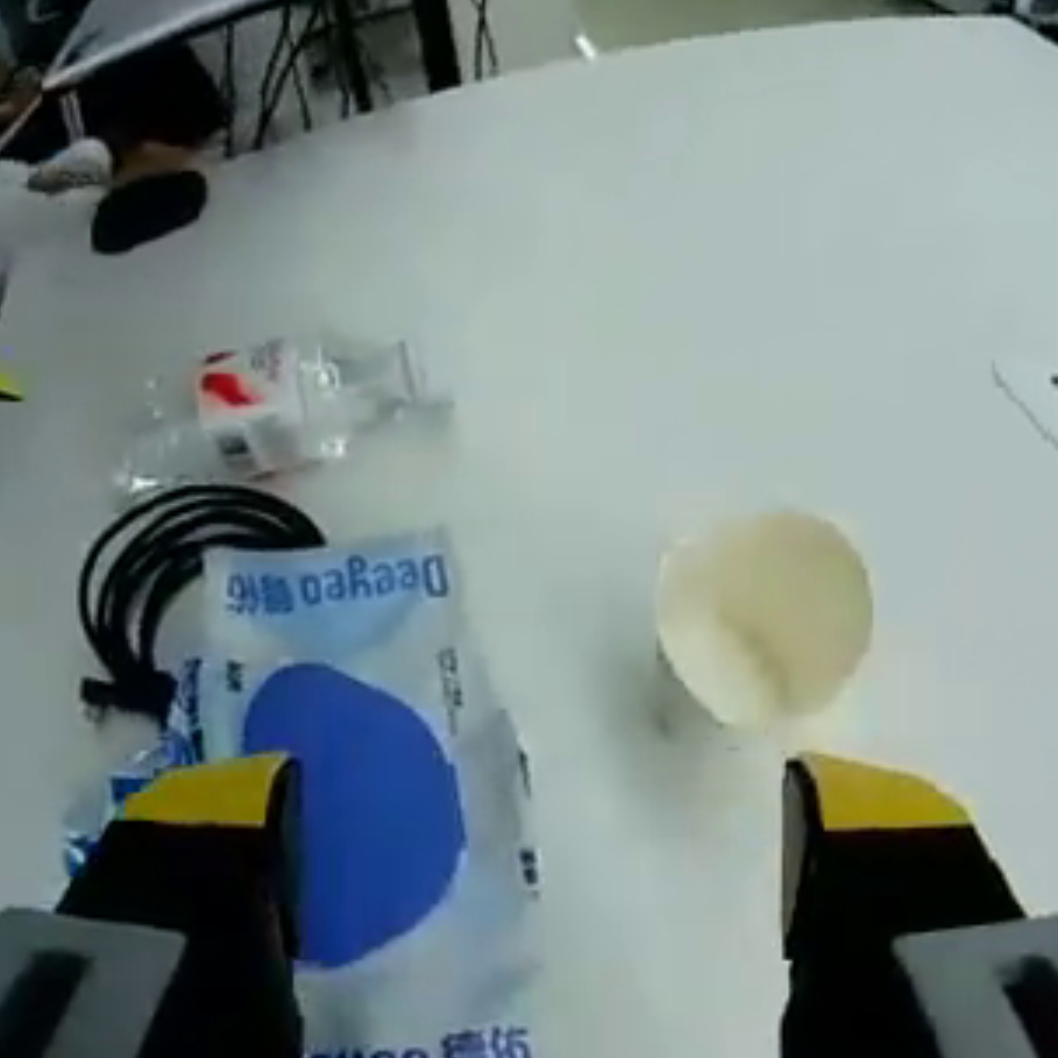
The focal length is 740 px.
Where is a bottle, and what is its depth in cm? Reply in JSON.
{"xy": [274, 406], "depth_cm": 30.4}
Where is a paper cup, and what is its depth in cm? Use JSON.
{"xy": [762, 612], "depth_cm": 21.2}
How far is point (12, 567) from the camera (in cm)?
31.9
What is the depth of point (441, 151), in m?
0.518
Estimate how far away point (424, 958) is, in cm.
18.7
